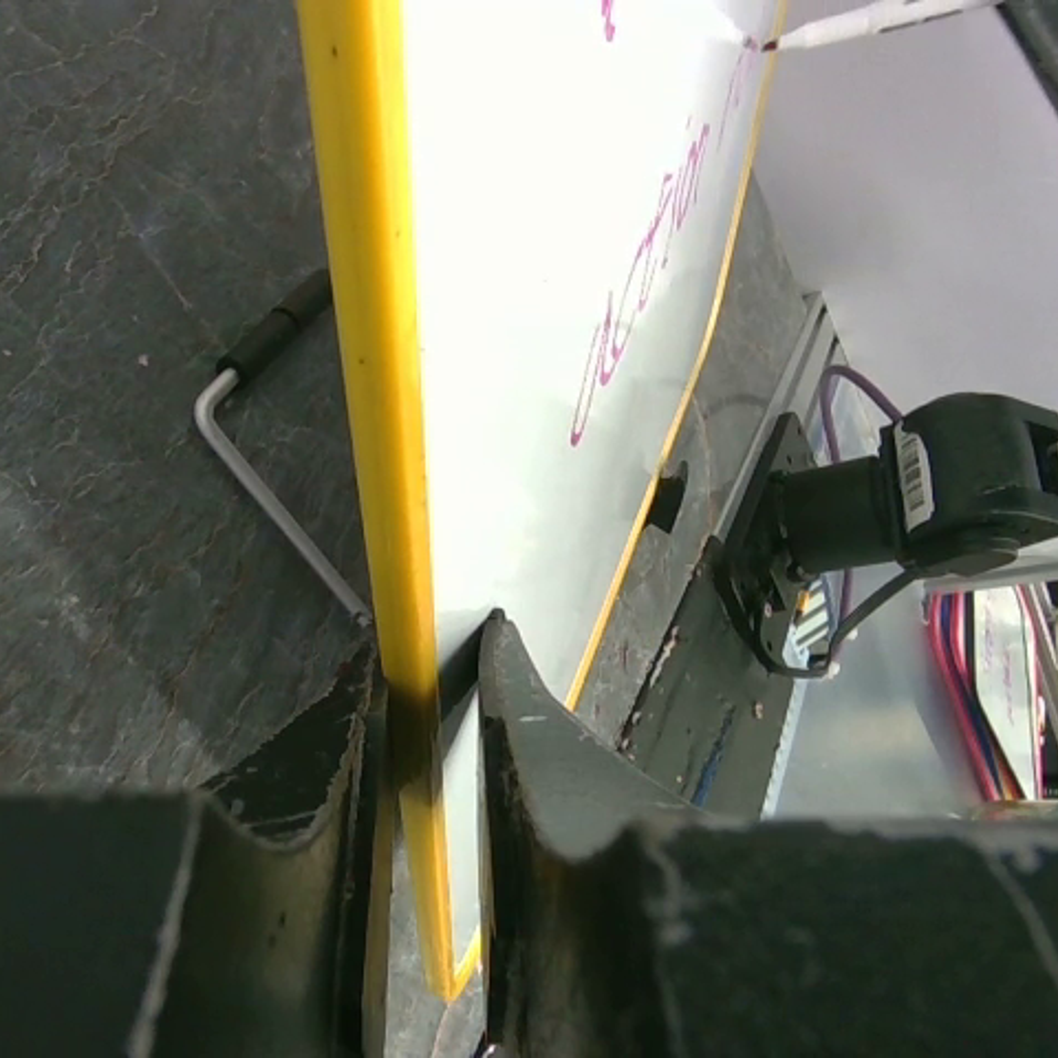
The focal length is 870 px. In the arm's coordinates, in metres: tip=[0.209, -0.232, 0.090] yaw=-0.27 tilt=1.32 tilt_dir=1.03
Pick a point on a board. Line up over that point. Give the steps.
Board: pixel (534, 159)
Where the gripper would land: (175, 695)
Offset right in the image ~ -0.037 m, after correcting for the viewing angle (in raw pixels, the point is right of the landing spot)
Offset up in the image ~ 0.047 m
Image right, in the arm's axes = (cos(yaw), sin(yaw)) = (cos(-0.27), sin(-0.27)) = (0.964, -0.267)
Image up, in the arm's axes = (-sin(yaw), cos(yaw)) = (0.267, 0.964)
Move = offset right * image right + offset up * image up = -0.037 * (0.964, -0.267) + 0.047 * (0.267, 0.964) = (-0.023, 0.055) m
New position = tip + move = (0.209, -0.232) + (-0.023, 0.055) = (0.186, -0.177) m
Distance to move = sqrt((-0.023)**2 + 0.055**2) = 0.060 m
Lined up before moving (within 0.02 m)? 0.060 >= 0.02, so no
